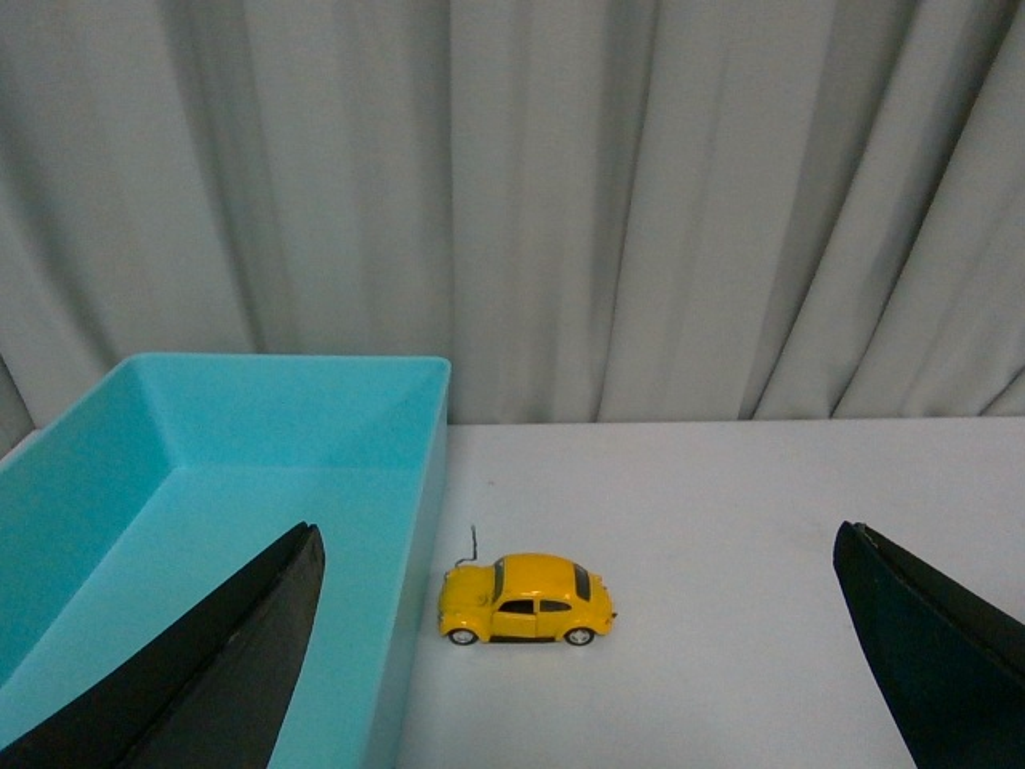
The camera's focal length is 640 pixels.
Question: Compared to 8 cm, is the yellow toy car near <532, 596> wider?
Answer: no

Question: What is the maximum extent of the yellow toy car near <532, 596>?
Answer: 10.2 cm

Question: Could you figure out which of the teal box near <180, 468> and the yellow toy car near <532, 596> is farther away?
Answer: the teal box

